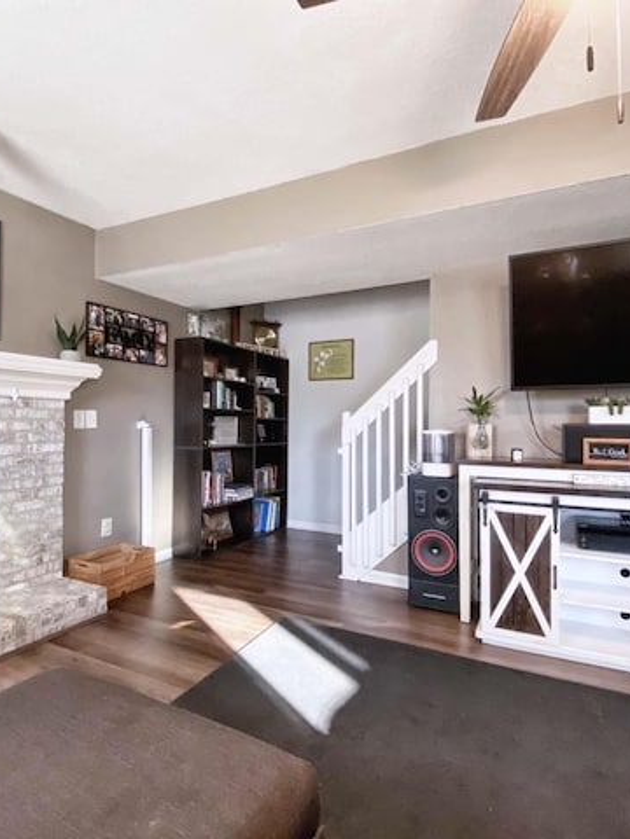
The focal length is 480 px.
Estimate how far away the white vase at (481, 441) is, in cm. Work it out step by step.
Edges: (478, 422), (478, 460)
Real size ≈ 23.5 cm
Size in pixels = 460 - 422 = 38 px
Depth = focal length × real size / size in pixels = 480 × 23.5 / 38 = 296.8 cm
